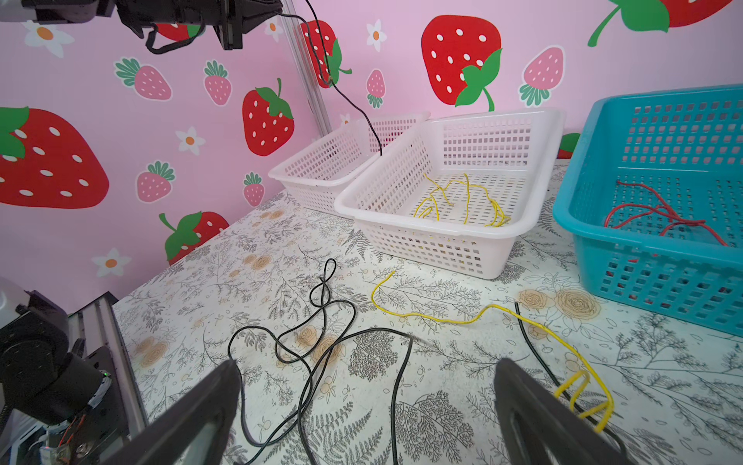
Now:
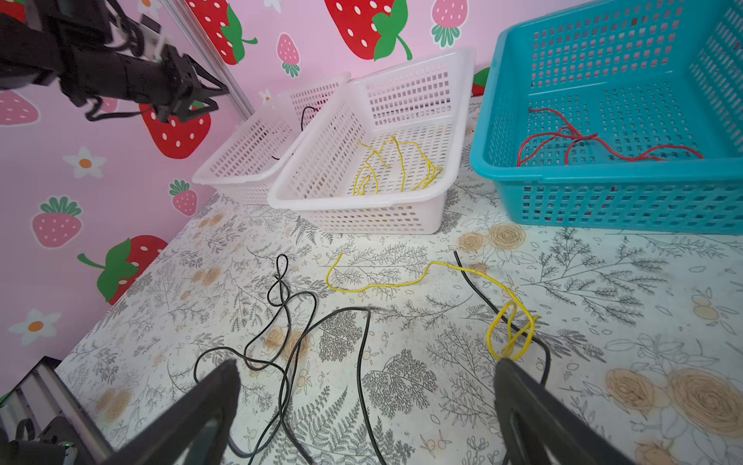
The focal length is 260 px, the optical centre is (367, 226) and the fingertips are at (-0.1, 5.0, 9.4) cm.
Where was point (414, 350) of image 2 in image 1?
[452, 395]
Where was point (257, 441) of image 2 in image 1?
[270, 434]
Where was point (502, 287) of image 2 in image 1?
[566, 357]
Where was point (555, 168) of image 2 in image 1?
[658, 239]
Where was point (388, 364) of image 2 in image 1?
[420, 400]
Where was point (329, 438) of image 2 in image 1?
[343, 458]
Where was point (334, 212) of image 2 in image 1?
[394, 231]
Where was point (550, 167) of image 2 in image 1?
[651, 237]
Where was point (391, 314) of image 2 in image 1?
[432, 350]
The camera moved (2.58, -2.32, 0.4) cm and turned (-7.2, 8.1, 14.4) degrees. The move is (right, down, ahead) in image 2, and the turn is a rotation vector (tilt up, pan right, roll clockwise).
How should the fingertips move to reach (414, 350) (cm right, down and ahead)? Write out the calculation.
In image 1: (452, 395)
Lens distortion: small, but non-square pixels can throw off triangulation
Estimated depth ≈ 27.0 cm
Right of the camera ≈ 4.9 cm
Down from the camera ≈ 12.1 cm
Offset = (right, down, depth) - fingertips = (4.9, 12.1, 27.0) - (-0.1, 5.0, 9.4) = (5.0, 7.1, 17.6) cm
Between the fingers? no
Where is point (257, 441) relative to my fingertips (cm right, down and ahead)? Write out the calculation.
In image 1: (270, 434)
Lens distortion: small, but non-square pixels can throw off triangulation
Estimated depth ≈ 25.7 cm
Right of the camera ≈ -10.8 cm
Down from the camera ≈ 19.9 cm
Offset = (right, down, depth) - fingertips = (-10.8, 19.9, 25.7) - (-0.1, 5.0, 9.4) = (-10.7, 14.9, 16.3) cm
Between the fingers? no
